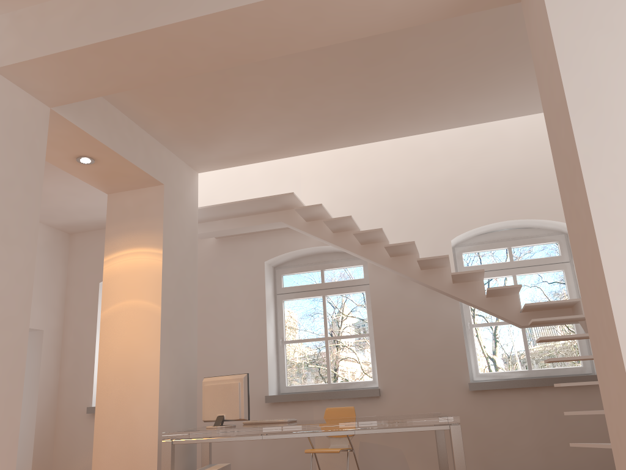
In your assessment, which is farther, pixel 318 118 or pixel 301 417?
pixel 301 417

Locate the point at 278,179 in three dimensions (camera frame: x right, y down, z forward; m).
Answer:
(-0.45, -0.72, 7.09)

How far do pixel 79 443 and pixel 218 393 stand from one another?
3.37 m

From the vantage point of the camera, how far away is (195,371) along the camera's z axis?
5.34 metres

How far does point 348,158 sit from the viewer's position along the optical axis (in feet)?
22.6

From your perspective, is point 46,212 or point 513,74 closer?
point 513,74

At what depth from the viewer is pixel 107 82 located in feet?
11.7

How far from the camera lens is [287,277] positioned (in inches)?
352

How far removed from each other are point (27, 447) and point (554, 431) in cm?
610

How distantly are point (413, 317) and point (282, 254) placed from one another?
1797 millimetres

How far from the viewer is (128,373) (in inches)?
189

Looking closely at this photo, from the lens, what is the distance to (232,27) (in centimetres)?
312

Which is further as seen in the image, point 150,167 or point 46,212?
point 46,212

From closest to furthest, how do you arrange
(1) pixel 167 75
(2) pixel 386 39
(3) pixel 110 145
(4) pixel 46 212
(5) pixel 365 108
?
(1) pixel 167 75 → (2) pixel 386 39 → (3) pixel 110 145 → (5) pixel 365 108 → (4) pixel 46 212

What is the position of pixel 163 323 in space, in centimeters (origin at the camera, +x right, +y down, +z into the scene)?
(-135, 80, 490)

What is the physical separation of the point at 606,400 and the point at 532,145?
4503 mm

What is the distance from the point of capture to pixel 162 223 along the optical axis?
16.8 ft

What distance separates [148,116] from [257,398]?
347 centimetres

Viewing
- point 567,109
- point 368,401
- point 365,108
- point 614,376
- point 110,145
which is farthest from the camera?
point 368,401

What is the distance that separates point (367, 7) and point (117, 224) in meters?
3.35

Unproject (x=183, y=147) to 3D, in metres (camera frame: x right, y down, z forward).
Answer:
(-1.28, -0.87, 5.38)

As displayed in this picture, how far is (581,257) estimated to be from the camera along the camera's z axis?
2.44 meters

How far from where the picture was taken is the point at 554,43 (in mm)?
2409
